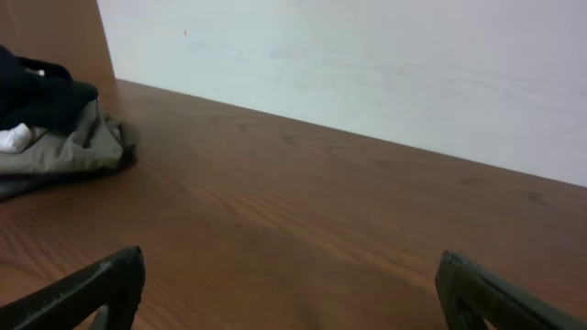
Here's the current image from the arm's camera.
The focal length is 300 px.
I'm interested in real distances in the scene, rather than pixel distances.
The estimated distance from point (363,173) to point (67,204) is 0.434 m.
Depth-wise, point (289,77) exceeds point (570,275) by 0.346 m.
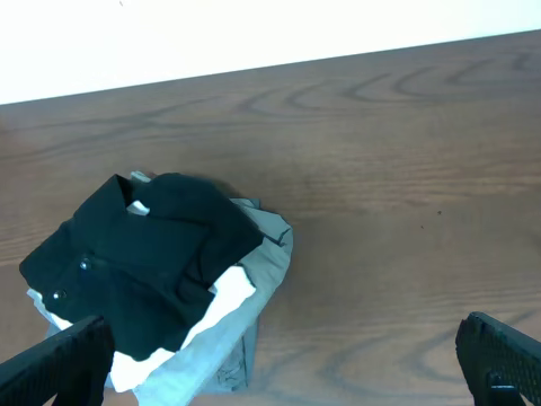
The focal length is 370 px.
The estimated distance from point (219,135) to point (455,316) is 0.476 m.
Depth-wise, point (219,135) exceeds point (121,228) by 0.246 m.
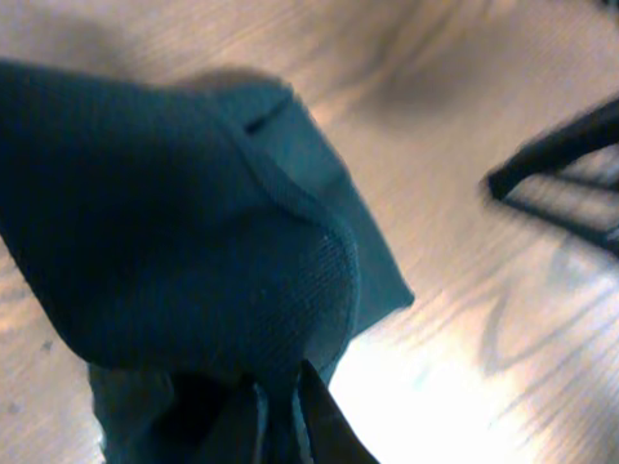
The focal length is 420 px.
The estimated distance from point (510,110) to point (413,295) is 0.172 m.
